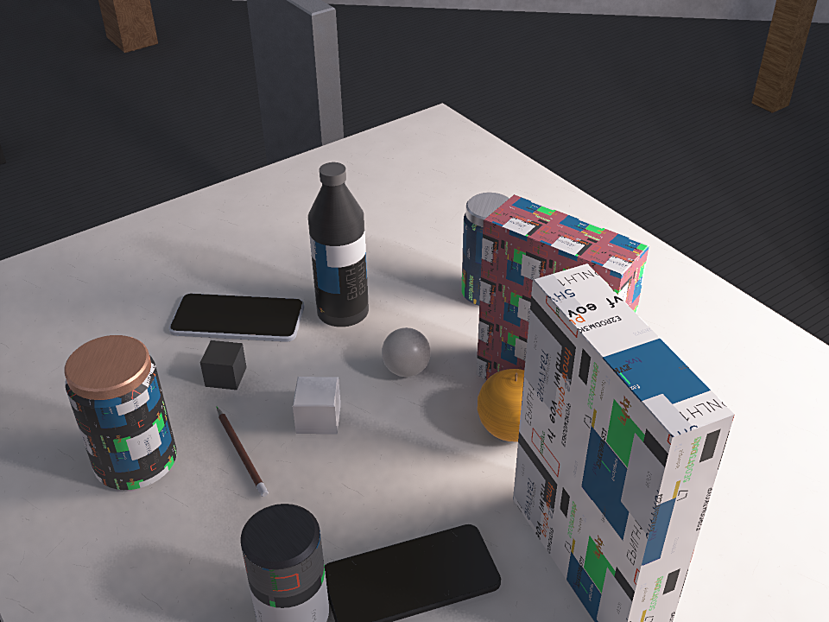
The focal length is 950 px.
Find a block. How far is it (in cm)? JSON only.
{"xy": [317, 405], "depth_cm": 100.7}
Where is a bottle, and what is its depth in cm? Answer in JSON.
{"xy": [338, 250], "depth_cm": 109.7}
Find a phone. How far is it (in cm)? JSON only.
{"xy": [237, 317], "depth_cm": 117.5}
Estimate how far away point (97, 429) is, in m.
0.914
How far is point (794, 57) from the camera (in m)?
3.276
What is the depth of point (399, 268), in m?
1.263
